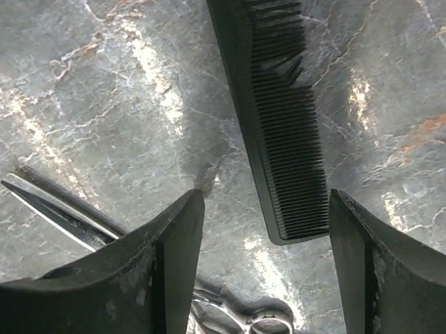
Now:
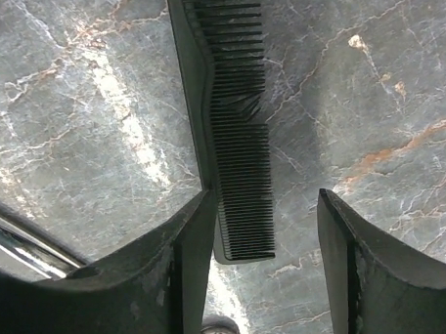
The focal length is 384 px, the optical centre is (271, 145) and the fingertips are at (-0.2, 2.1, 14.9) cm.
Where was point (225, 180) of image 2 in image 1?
[272, 153]
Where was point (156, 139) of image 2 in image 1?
[198, 111]
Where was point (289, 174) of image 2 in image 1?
[340, 144]
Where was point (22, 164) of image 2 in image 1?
[72, 143]
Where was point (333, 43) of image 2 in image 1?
out of view
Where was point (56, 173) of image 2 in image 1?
[103, 151]
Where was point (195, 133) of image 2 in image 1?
[237, 103]
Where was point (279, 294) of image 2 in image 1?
[333, 275]
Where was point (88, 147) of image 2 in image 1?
[132, 124]
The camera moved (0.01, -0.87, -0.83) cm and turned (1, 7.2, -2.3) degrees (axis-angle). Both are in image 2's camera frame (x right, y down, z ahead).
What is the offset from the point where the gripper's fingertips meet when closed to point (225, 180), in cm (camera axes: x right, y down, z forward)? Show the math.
Match in image 1: (272, 153)
Lens distortion: small
Without the rotation = (272, 153) rotated by (-1, -7.2, 2.3) degrees = (223, 159)
Shift in y = 159 - 180 = -21 px
Pixels from centre = 159 - 145 = 14 px
Depth = (focal length * move down - pixels from centre * move ahead) / shift = (384 * (-0.87) - 14 * (-0.83)) / (-21) = (-334.08 - (-11.62)) / (-21) = -322.46 / (-21) = 15.4 cm
Right of the camera = (x - centre x) * depth / focal length = (225 - 271) * 15.4 / 384 = -1.8 cm
Down from the camera = (y - centre y) * depth / focal length = (180 - 145) * 15.4 / 384 = 1.4 cm
From the fingertips = (right, down, depth) - fingertips = (-1.8, 1.4, 15.4) - (-0.2, 2.1, 14.9) = (-1.6, -0.7, 0.5) cm
Would the fingertips close on that exact spot? maybe
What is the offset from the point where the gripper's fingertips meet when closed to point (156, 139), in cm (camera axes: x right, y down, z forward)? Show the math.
Match in image 1: (198, 111)
Lens distortion: small
Without the rotation = (198, 111) rotated by (-1, -7.2, 2.3) degrees = (148, 113)
Shift in y = 113 - 139 = -26 px
Pixels from centre = 113 - 145 = -32 px
Depth = (focal length * move down - pixels from centre * move ahead) / shift = (384 * (-0.87) - (-32) * (-0.83)) / (-26) = (-334.08 - 26.56) / (-26) = -360.64 / (-26) = 13.9 cm
Right of the camera = (x - centre x) * depth / focal length = (156 - 271) * 13.9 / 384 = -4.2 cm
Down from the camera = (y - centre y) * depth / focal length = (139 - 145) * 13.9 / 384 = -0.2 cm
From the fingertips = (right, down, depth) - fingertips = (-4.2, -0.2, 13.9) - (-0.2, 2.1, 14.9) = (-4.0, -2.3, -1.0) cm
Would the fingertips close on that exact spot? no
